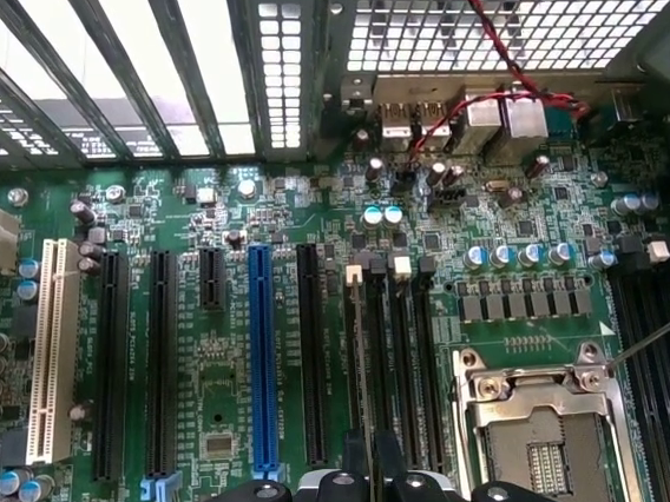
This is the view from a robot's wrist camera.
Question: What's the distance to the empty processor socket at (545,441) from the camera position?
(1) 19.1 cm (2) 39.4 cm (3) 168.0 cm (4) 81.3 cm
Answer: 1

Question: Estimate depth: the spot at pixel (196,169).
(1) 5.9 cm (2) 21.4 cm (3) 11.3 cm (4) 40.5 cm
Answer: 2

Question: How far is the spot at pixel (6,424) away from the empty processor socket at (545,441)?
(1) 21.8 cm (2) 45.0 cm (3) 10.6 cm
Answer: 1

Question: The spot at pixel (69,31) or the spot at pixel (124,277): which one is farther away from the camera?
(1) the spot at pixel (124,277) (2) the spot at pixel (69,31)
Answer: 1

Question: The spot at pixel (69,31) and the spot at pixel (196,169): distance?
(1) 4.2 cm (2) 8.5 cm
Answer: 2

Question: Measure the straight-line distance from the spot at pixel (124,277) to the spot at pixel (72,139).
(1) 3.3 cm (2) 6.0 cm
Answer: 2

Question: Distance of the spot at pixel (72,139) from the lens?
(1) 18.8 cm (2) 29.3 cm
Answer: 1

